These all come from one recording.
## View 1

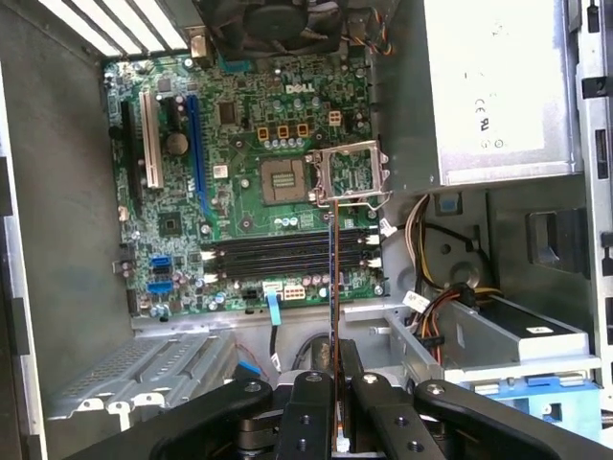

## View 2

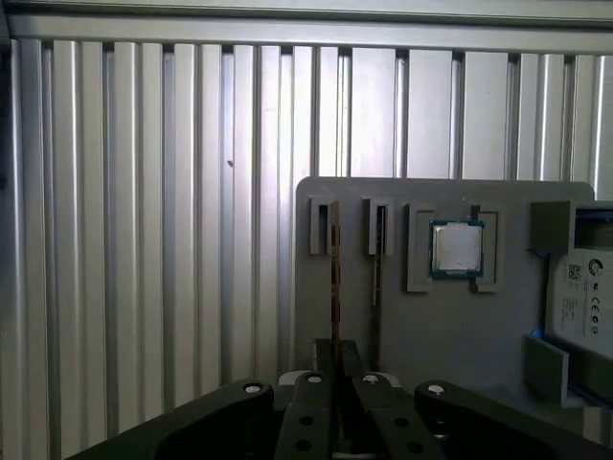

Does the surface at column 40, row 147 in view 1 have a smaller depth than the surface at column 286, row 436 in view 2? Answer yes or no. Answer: no
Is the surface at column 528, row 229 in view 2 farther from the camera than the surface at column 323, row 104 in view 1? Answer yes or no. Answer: no
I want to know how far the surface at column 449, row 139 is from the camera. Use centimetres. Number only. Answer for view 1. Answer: 21.3
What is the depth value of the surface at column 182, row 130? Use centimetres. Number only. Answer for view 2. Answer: 25.4
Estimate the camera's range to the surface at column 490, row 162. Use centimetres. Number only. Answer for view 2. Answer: 26.2
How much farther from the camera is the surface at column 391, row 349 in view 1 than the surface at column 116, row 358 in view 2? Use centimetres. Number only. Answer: 9.8
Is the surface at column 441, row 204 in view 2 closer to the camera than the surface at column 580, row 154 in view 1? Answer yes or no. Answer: no
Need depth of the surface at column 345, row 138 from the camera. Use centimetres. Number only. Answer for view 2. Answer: 25.9
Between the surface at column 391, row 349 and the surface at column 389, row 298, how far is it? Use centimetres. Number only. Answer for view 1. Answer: 4.8
